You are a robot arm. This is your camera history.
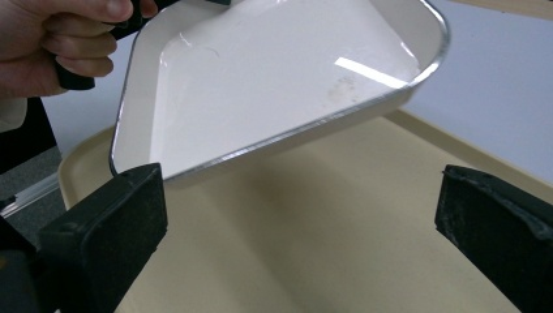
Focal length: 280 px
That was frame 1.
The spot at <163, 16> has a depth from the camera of 19.8 centimeters.
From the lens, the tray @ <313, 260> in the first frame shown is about 18.4 centimeters away.
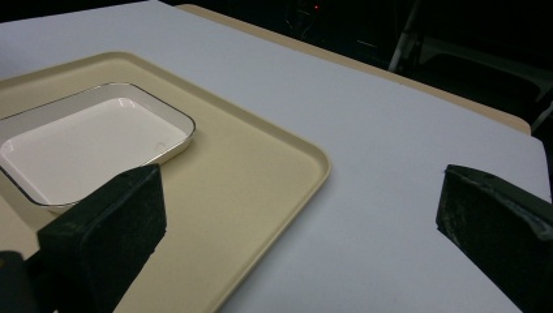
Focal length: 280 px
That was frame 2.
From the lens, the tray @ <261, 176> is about 27.5 centimeters away.
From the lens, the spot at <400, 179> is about 29.2 centimeters away.
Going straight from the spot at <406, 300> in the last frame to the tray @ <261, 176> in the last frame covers 15.4 centimeters.
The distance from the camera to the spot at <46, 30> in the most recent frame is 48.2 centimeters.
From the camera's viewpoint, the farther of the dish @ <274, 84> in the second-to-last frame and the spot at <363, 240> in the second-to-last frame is the spot at <363, 240> in the second-to-last frame.
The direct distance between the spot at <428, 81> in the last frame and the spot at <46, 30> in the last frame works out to 108.7 centimeters.
